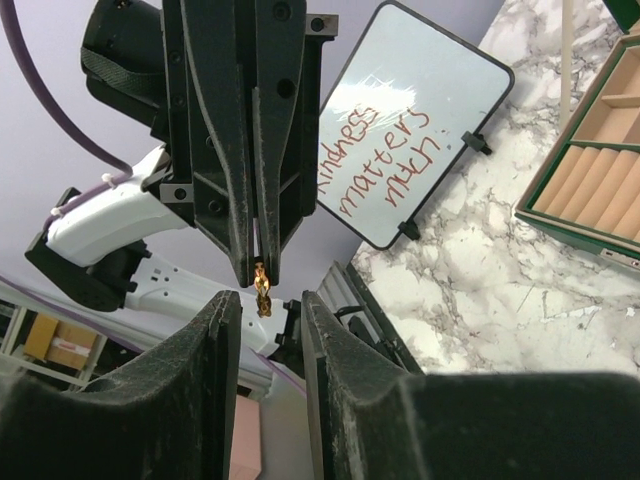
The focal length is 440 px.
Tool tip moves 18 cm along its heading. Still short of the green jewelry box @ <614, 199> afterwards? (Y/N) N.
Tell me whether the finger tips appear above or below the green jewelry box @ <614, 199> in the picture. Below.
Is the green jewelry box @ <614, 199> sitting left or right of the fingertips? right
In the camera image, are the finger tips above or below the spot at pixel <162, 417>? Above.
